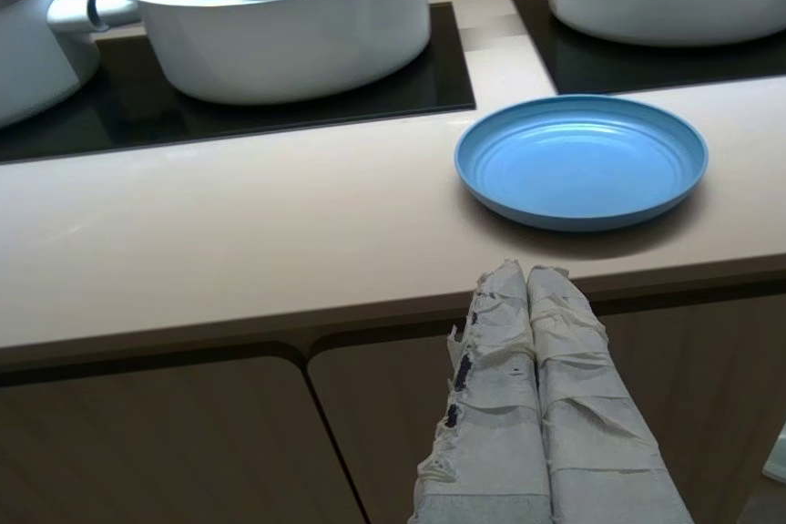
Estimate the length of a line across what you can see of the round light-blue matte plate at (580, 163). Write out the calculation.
Physical size ≈ 19.5 cm
Edge pixels: (455, 163), (707, 163)
Size in pixels = 707 - 455 = 252 px
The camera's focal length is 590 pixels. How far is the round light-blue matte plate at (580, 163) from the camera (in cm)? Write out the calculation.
Distance from the camera = focal length * physical size / size in pixels = 590 * 19.5 / 252 = 45.7 cm
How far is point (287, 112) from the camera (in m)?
0.620
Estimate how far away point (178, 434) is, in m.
0.463
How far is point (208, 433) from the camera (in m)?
0.465
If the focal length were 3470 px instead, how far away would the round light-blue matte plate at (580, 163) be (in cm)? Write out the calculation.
Distance from the camera = focal length * physical size / size in pixels = 3470 * 19.5 / 252 = 268.5 cm
